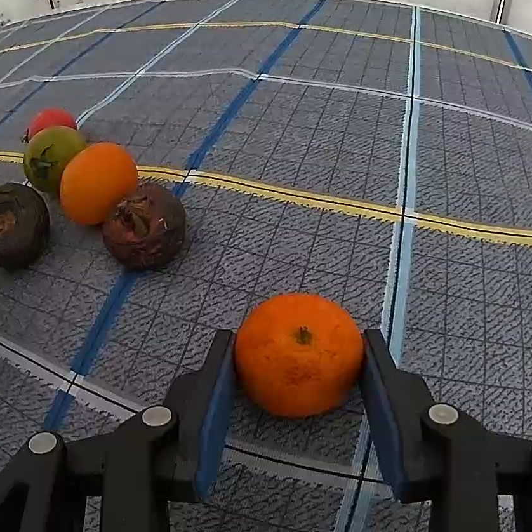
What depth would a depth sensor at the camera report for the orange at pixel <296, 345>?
10.0 cm

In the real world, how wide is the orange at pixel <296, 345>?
3.6 cm

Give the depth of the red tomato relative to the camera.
18.8 cm

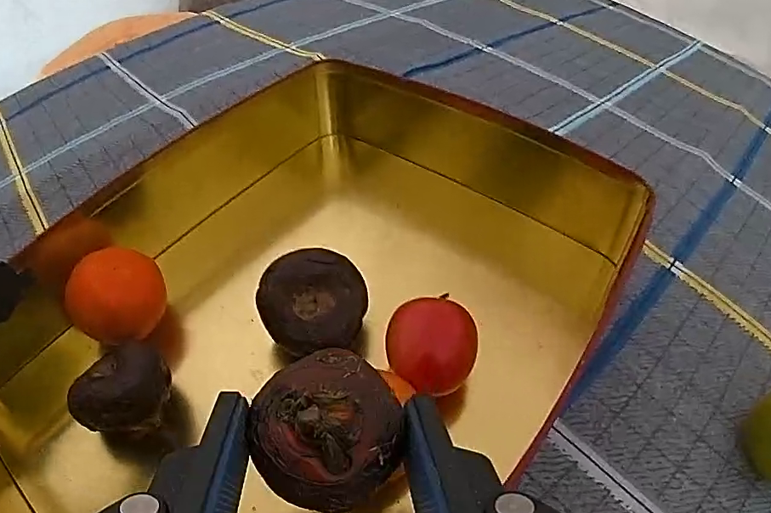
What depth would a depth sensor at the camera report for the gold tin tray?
24.4 cm

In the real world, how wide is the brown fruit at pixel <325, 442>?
3.4 cm

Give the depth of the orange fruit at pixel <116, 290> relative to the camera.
18.2 cm

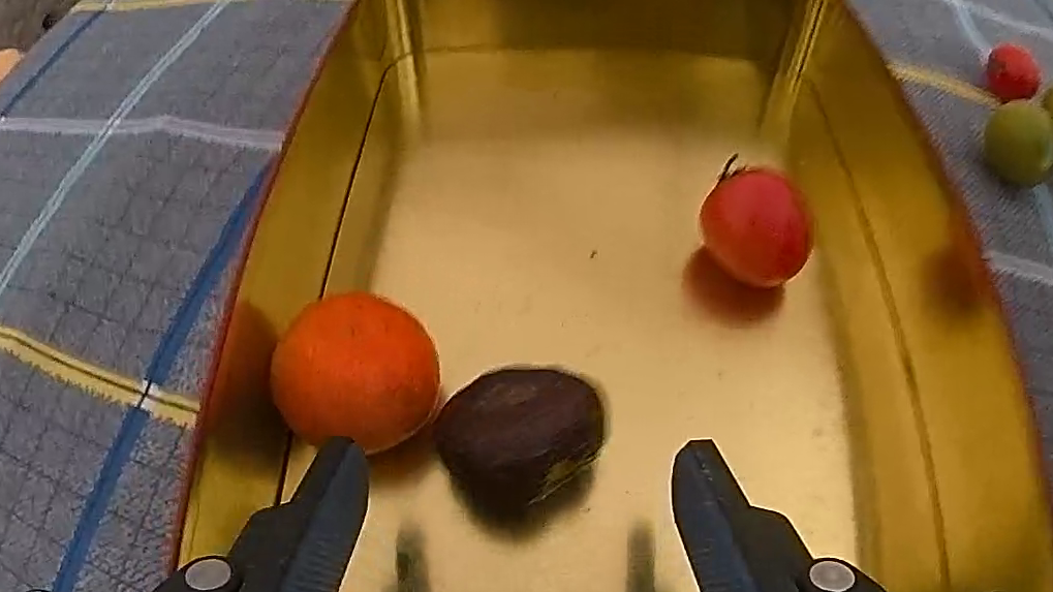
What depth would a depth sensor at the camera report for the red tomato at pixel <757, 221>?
16.5 cm

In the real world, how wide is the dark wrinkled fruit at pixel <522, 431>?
3.8 cm

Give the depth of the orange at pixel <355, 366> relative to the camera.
13.4 cm

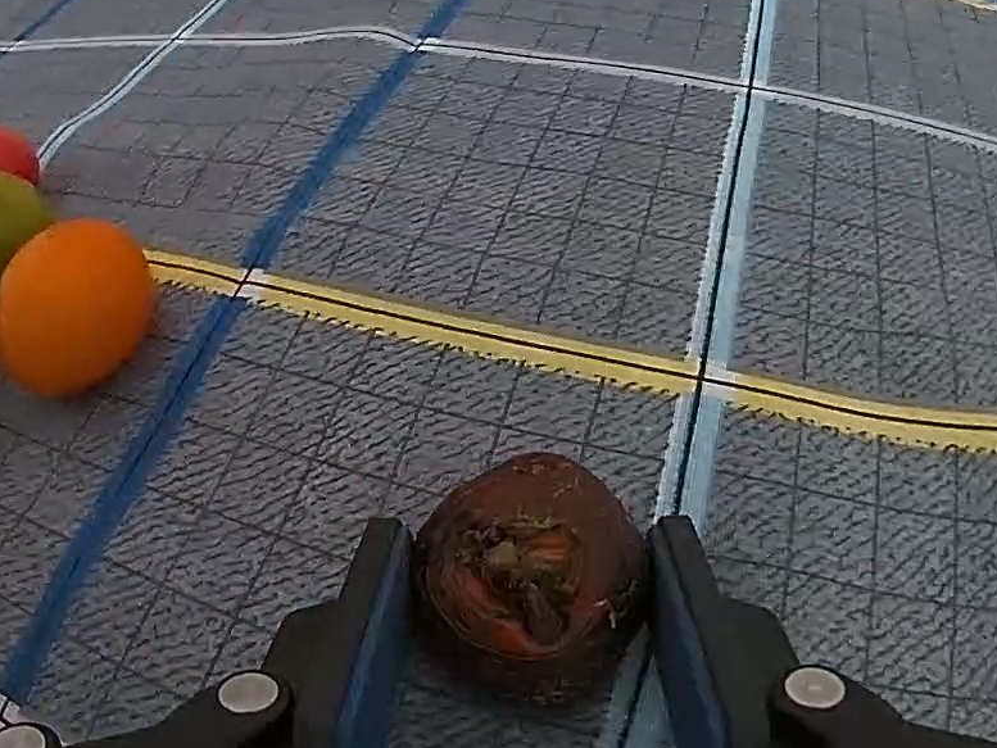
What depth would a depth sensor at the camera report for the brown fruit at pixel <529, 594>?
10.4 cm

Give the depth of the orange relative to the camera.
14.1 cm

